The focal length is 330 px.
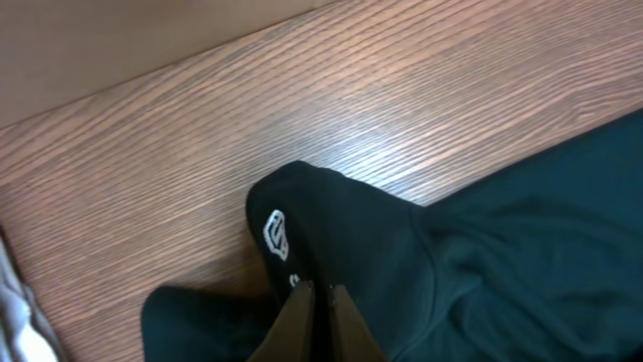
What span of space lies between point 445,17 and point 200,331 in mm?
320

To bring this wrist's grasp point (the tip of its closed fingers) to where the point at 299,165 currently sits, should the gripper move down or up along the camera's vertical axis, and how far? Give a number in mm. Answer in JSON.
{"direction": "up", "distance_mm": 46}

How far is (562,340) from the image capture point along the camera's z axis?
0.794 ft

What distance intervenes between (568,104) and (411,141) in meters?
0.139

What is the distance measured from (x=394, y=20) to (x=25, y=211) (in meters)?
0.337

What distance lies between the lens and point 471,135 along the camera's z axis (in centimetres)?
26.8

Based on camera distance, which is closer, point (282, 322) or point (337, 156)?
point (282, 322)

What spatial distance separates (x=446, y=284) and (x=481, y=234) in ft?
0.157

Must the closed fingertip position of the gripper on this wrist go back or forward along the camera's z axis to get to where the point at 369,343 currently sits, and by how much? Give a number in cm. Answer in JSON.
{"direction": "back", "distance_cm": 3.5}

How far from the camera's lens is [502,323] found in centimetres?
24.7

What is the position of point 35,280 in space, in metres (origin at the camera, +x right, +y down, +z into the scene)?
(-0.219, 0.075, 0.246)

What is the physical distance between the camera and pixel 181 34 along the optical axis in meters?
0.239

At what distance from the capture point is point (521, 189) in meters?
0.262

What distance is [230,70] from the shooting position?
27.1cm

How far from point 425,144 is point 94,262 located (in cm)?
27.6

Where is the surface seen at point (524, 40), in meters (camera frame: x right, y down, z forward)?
(0.175, -0.122, 0.280)

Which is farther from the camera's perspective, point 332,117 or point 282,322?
point 332,117

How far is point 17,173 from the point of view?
257 mm

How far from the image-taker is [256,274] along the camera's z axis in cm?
25.0

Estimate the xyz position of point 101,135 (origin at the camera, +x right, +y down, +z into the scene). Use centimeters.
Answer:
(-17.9, -3.8, 26.2)

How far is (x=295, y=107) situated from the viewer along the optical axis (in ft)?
0.880

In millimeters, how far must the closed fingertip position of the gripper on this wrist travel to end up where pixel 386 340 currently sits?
159

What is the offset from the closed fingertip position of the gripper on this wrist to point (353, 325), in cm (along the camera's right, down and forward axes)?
(0.7, -0.4, -2.8)

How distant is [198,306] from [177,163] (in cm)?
11.1

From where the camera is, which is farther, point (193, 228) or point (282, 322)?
point (193, 228)
